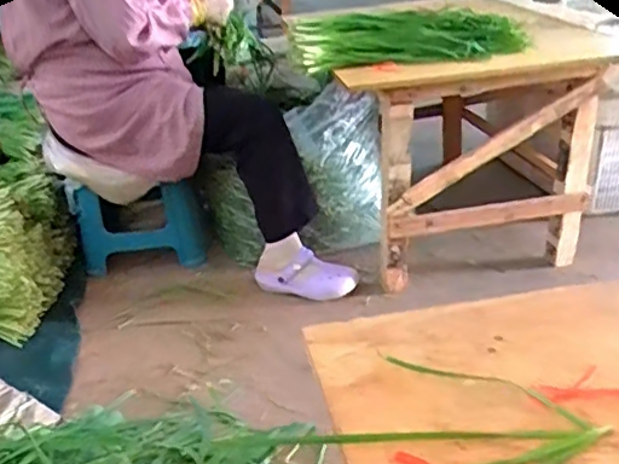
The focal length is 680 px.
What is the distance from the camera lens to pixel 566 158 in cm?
146.8

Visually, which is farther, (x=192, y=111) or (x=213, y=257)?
(x=213, y=257)

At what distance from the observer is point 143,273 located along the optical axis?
1638mm

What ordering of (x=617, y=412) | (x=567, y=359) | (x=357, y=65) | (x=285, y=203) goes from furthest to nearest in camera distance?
(x=285, y=203) → (x=357, y=65) → (x=567, y=359) → (x=617, y=412)

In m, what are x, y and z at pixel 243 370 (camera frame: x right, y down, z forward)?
(-0.124, 0.261, 1.281)

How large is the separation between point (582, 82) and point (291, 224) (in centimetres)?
65.6

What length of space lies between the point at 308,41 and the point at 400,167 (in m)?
0.301

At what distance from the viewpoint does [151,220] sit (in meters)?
1.626

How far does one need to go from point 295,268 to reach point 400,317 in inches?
37.57

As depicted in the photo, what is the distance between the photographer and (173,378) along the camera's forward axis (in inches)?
48.61

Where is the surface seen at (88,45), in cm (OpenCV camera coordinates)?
(-38.1, -32.2, 117.0)

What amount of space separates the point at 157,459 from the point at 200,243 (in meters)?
1.164

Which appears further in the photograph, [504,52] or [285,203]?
[285,203]

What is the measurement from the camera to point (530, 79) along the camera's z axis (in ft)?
4.453

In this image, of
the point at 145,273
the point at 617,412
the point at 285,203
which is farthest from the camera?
the point at 145,273

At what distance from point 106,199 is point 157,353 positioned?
0.415 metres

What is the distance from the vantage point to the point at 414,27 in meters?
1.386

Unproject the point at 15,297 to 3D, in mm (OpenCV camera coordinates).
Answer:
(-575, 129, 1311)

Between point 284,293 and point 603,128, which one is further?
point 603,128

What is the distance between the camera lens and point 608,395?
455 millimetres

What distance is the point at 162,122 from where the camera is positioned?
136.0 centimetres

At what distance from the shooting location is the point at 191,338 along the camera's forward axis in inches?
54.36

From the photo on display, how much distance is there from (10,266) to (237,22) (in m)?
0.756
